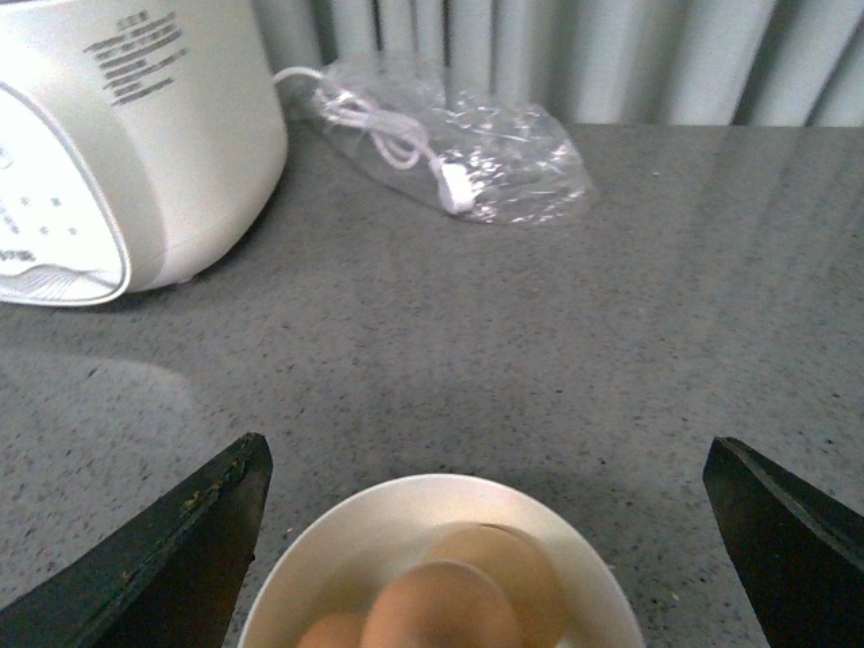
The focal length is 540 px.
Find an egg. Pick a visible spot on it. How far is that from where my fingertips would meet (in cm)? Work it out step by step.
Where the fingertips would meet: pixel (475, 451), depth: about 10.0 cm
Egg: pixel (442, 604), depth: about 13.0 cm
Forward = object depth - fingertip depth = 13.0 - 10.0 = 3.0 cm
Right of the fingertips: about -0.6 cm
Down from the fingertips: about 4.4 cm
Total distance = sqrt(forward^2 + right^2 + down^2) = sqrt(3.0^2 + (-0.6)^2 + 4.4^2) = 5.4 cm
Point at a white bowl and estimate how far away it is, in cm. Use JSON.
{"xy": [373, 536], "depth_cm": 19.1}
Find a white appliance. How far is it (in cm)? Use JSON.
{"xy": [145, 141], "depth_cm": 26.0}
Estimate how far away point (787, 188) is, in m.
0.415
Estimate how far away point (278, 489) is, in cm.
24.3
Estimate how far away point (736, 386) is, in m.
0.278
